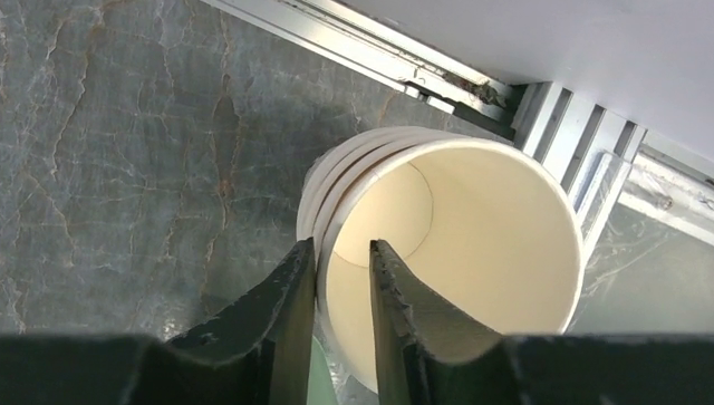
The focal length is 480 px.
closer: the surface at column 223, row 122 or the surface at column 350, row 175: the surface at column 350, row 175
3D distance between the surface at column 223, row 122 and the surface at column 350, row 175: 17.3 centimetres
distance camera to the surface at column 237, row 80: 29.6 centimetres
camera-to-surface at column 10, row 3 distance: 26.4 centimetres
